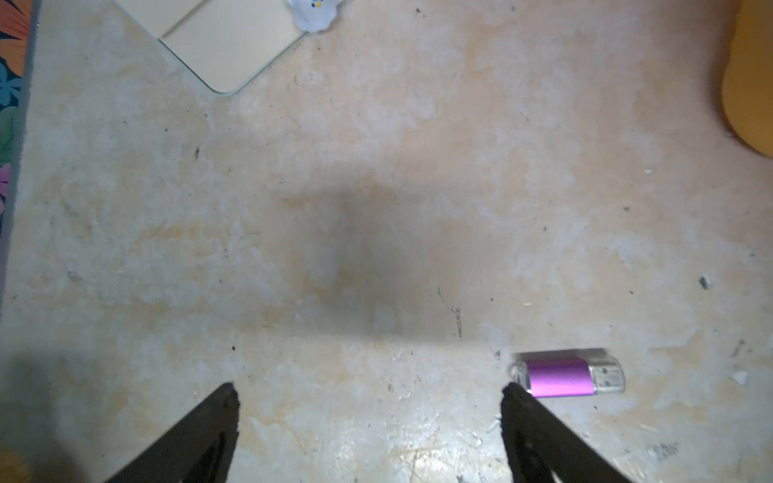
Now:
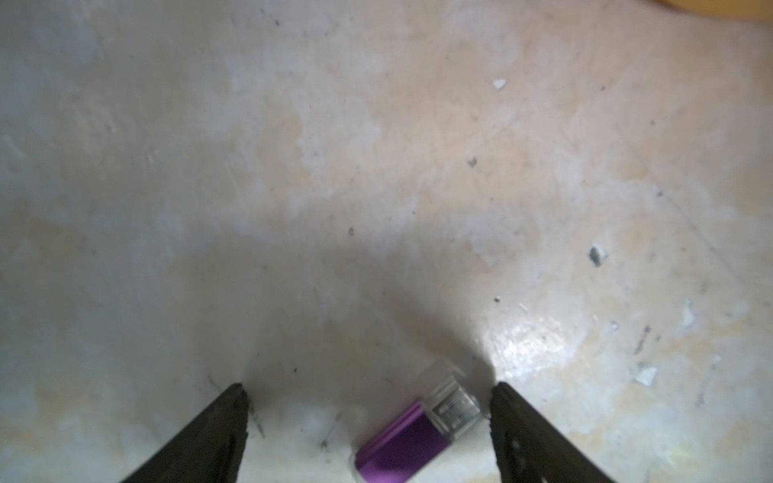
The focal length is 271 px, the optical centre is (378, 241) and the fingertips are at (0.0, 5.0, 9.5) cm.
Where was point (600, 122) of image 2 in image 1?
[711, 205]
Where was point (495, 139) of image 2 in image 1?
[642, 199]
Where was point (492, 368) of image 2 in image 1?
[623, 336]
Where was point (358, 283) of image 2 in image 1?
[543, 258]
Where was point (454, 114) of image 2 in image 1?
[618, 181]
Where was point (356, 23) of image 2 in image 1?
[570, 127]
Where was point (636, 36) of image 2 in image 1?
[737, 165]
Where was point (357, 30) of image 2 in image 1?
[569, 131]
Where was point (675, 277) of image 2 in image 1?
[763, 311]
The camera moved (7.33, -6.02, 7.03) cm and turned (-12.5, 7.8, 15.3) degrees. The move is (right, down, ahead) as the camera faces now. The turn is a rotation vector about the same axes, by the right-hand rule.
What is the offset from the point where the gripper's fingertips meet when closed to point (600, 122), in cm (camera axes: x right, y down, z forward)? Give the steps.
In image 1: (711, 205)
Lens distortion: small
With the camera's turn undone = (711, 205) rotated by (12.5, -7.8, -15.3) degrees = (627, 73)
Shift in y = 73 − 122 = -49 px
Pixels from centre = 73 − 241 = -168 px
Depth = (focal length × move down − pixels from centre × move ahead) ÷ shift = (271 × (-6.02) − (-168) × 7.03) ÷ (-49) = (-1631.42 − (-1181.04)) ÷ (-49) = -450.38 ÷ (-49) = 9.2 cm
Right of the camera ≈ 7.6 cm
Down from the camera ≈ -3.8 cm
Offset = (right, down, depth) − fingertips = (7.6, -3.8, 9.2) − (0.0, 5.0, 9.5) = (7.6, -8.8, -0.3) cm
Between the fingers? no
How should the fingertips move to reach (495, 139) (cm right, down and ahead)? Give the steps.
In image 1: (642, 199)
Lens distortion: small
With the camera's turn undone = (642, 199) rotated by (12.5, -7.8, -15.3) degrees = (570, 81)
Shift in x = 570 − 495 = 75 px
Pixels from centre = 570 − 378 = 192 px
Depth = (focal length × move right − pixels from centre × move ahead) ÷ shift = (271 × 7.33 − 192 × 7.03) ÷ 75 = (1986.43 − 1349.76) ÷ 75 = 636.67 ÷ 75 = 8.5 cm
Right of the camera ≈ 3.7 cm
Down from the camera ≈ -3.0 cm
Offset = (right, down, depth) − fingertips = (3.7, -3.0, 8.5) − (0.0, 5.0, 9.5) = (3.7, -8.0, -1.0) cm
Between the fingers? no
